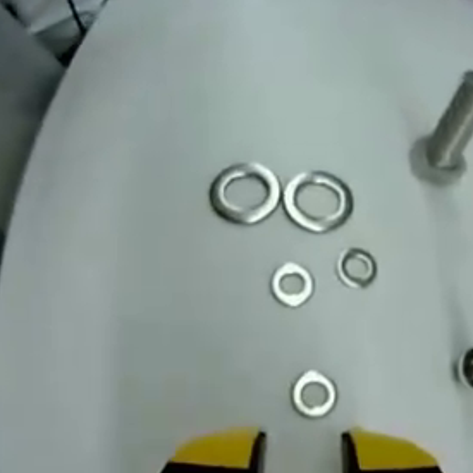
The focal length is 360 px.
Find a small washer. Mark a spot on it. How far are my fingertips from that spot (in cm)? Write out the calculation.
Where the fingertips would meet: pixel (303, 438), depth ≈ 12.5 cm
Small washer: pixel (310, 377), depth ≈ 14.5 cm
Forward = object depth − fingertip depth = 14.5 − 12.5 = 2.0 cm
Right of the fingertips ≈ 0.3 cm
Down from the fingertips ≈ -1.9 cm
Total distance = √(forward² + right² + down²) = √(2.0² + 0.3² + (-1.9)²) = 2.8 cm
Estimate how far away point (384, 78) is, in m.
0.221
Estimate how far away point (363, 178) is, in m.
0.184
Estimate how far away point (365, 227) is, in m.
0.173
